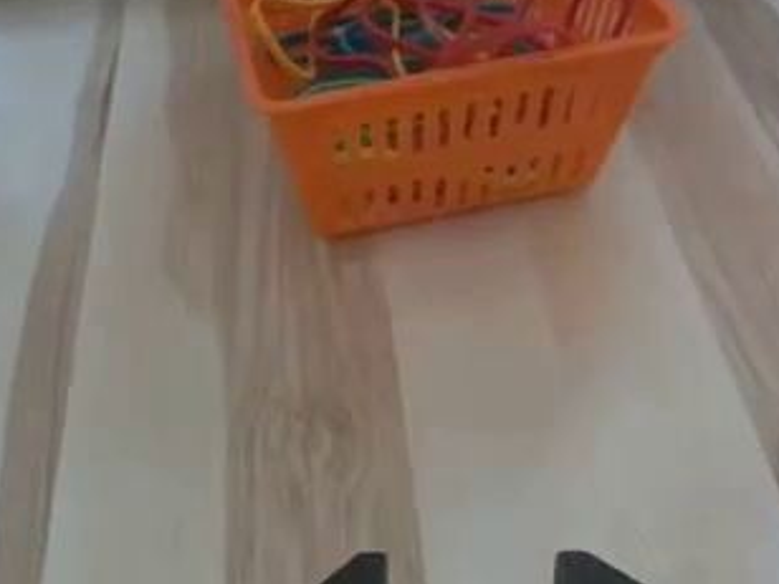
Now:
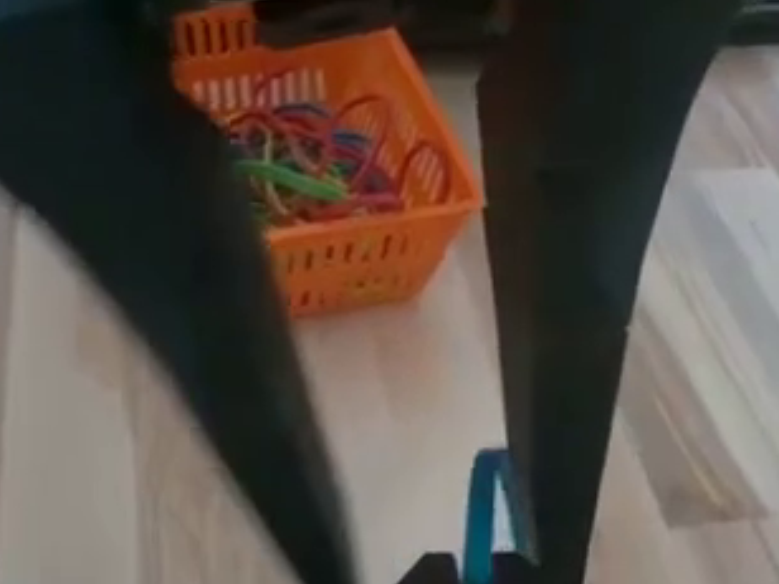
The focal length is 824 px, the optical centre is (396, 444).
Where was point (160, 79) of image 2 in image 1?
moved
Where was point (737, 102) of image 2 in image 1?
out of view
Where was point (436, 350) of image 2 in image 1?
[612, 252]
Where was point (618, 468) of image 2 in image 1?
out of view
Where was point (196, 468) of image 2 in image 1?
[301, 402]
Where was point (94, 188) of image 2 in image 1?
moved
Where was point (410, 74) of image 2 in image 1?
out of view
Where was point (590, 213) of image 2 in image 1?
moved
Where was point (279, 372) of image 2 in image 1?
moved
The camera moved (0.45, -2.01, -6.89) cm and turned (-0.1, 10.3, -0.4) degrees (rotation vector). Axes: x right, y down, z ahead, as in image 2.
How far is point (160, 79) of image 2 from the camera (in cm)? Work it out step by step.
Same point in image 1: it moved, so can't triangulate
Estimated depth ~ 8.7 cm
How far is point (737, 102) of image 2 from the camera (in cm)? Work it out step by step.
Same point in image 1: out of view, so can't triangulate
Estimated depth ~ 43.4 cm
